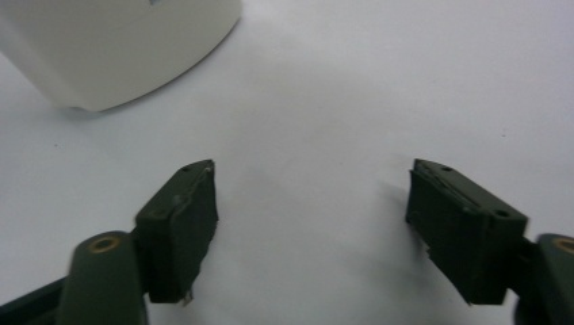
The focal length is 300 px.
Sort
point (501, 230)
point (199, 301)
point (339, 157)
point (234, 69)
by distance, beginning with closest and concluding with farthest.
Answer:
point (501, 230) < point (199, 301) < point (339, 157) < point (234, 69)

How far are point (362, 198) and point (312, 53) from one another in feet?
0.24

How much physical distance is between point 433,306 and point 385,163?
51mm

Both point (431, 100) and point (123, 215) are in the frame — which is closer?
point (123, 215)

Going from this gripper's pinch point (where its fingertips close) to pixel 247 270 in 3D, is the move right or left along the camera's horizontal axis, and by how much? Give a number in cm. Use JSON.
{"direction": "left", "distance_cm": 2.2}

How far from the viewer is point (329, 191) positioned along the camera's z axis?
111 millimetres

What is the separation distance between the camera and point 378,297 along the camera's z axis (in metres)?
0.10

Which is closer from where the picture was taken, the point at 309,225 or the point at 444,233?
the point at 444,233

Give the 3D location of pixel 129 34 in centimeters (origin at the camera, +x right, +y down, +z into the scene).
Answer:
(-5.9, -4.8, 10.9)

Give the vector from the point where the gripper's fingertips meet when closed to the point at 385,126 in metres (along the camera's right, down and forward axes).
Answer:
(0.032, -0.021, 0.010)

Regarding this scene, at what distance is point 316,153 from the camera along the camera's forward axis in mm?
118

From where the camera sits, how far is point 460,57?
0.14 metres

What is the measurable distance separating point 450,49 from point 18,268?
18.8cm

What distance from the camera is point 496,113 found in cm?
12.5

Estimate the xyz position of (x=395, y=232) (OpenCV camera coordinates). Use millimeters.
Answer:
(33, 21, 90)

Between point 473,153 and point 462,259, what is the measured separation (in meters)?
0.06

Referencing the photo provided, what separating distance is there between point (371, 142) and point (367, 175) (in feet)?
0.05

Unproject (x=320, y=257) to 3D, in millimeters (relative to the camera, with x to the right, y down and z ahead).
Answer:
(11, 33, 100)

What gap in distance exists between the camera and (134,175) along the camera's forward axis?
0.12m

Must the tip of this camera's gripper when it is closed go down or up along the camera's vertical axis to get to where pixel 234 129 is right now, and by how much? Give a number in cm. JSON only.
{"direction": "up", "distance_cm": 2.0}

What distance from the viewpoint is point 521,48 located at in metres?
0.14

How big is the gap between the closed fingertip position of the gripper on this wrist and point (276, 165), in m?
0.01

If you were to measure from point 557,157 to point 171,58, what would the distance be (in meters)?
0.16

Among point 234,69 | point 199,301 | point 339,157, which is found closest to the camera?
point 199,301

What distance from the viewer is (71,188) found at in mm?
112

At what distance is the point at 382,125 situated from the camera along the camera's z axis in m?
0.12
